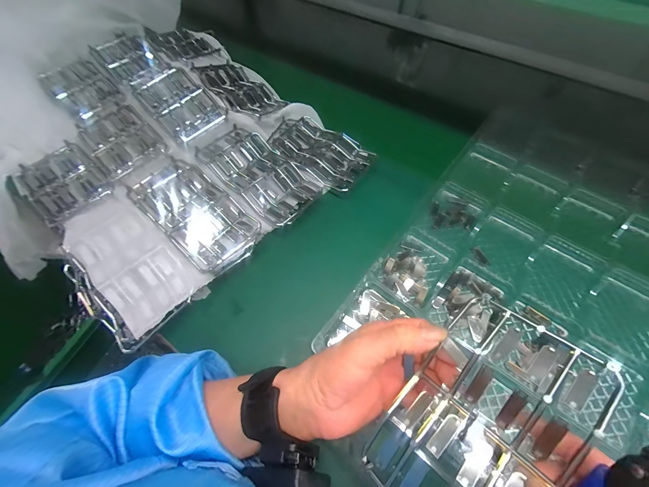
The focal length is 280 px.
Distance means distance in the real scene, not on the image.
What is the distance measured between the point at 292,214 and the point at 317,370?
0.714 feet

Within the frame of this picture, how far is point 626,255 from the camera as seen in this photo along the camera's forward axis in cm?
35.3

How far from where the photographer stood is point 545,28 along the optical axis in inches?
51.35

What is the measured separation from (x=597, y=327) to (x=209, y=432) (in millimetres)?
407

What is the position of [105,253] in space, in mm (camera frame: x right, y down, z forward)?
(-266, 12, 341)

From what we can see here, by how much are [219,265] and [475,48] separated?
1761mm

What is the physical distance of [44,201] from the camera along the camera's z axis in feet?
1.383

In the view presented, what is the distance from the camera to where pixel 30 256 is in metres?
0.538

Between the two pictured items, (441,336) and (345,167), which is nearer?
(441,336)

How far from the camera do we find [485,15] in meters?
1.246

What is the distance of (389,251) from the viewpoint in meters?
0.352

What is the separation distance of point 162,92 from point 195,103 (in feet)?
0.251

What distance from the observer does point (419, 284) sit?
0.335 m

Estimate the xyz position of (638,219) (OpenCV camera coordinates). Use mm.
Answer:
(415, -32, 371)

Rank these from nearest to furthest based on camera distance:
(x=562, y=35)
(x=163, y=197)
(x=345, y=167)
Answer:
(x=163, y=197), (x=345, y=167), (x=562, y=35)

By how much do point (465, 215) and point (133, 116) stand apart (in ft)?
1.796

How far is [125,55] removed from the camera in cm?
55.3

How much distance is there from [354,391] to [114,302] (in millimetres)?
286

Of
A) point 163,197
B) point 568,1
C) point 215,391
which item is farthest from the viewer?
point 568,1

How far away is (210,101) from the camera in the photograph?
1.412 ft

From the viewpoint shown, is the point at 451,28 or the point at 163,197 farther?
the point at 451,28

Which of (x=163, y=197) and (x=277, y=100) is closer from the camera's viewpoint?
(x=163, y=197)

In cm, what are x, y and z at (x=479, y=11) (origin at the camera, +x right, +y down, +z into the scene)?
(68.1, -101.6, 123.1)
